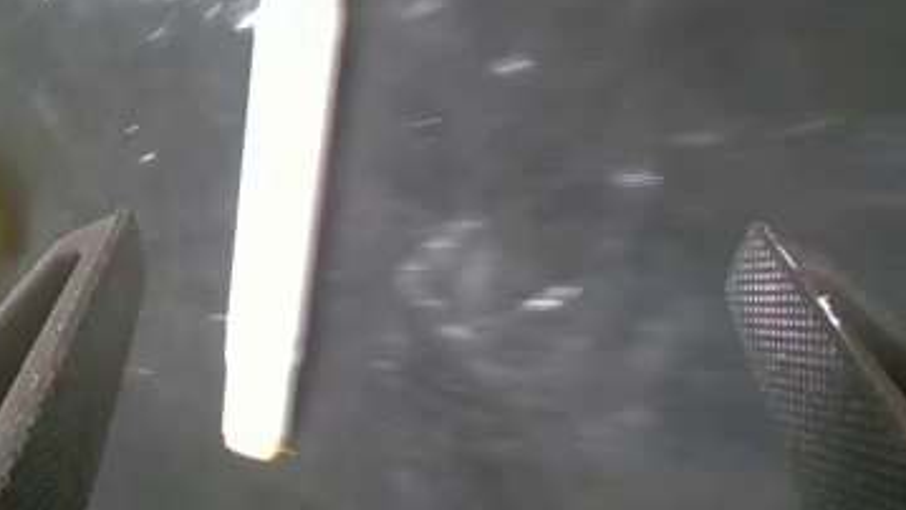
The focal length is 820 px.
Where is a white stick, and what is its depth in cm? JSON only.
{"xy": [299, 6], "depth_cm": 19.3}
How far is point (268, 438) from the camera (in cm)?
23.5
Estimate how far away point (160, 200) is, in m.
0.233
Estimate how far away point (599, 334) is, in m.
0.197
